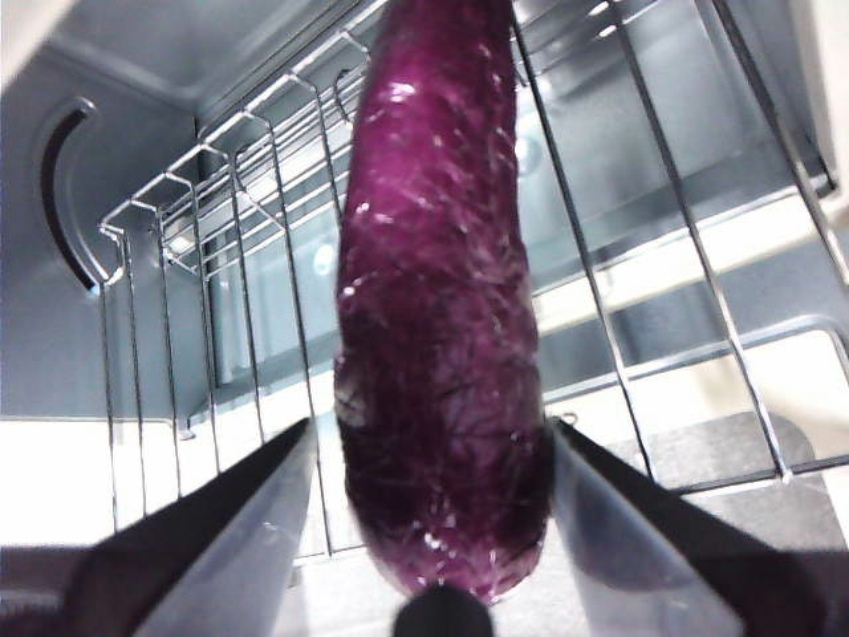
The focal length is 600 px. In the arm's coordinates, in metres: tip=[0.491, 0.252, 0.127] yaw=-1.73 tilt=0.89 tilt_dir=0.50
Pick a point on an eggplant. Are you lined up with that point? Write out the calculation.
Eggplant: at (439, 332)
Spot straight below the gripper: (440, 460)
Offset right in the image ≈ 0.013 m
Offset up in the image ≈ 0.021 m
Image right, in the arm's axes = (cos(yaw), sin(yaw)) = (cos(-1.73), sin(-1.73)) = (-0.159, -0.987)
Image up, in the arm's axes = (-sin(yaw), cos(yaw)) = (0.987, -0.159)
Move = offset right × image right + offset up × image up = 0.013 × (-0.159, -0.987) + 0.021 × (0.987, -0.159) = (0.019, -0.016) m
Target = tip + move = (0.491, 0.252) + (0.019, -0.016) = (0.510, 0.236) m
Distance to move = √(0.019² + (-0.016)²) = 0.025 m
Lined up (within 0.02 m)? 0.025 ≥ 0.02, so no
